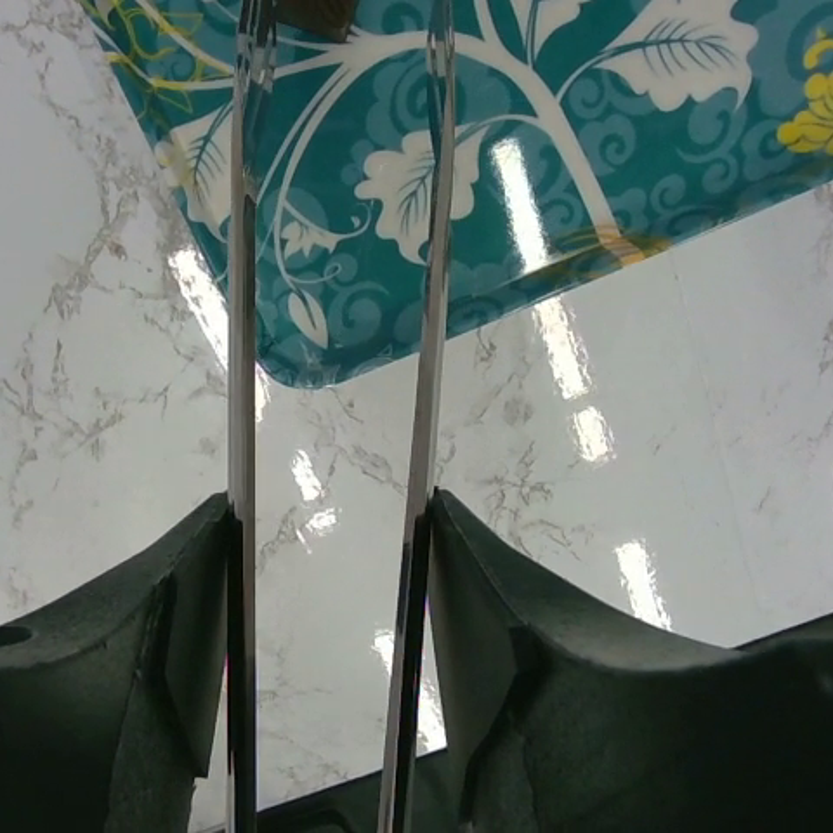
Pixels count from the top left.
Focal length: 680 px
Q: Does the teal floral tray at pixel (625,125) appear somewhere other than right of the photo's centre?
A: No
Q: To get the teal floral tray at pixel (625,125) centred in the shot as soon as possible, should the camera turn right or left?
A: Right
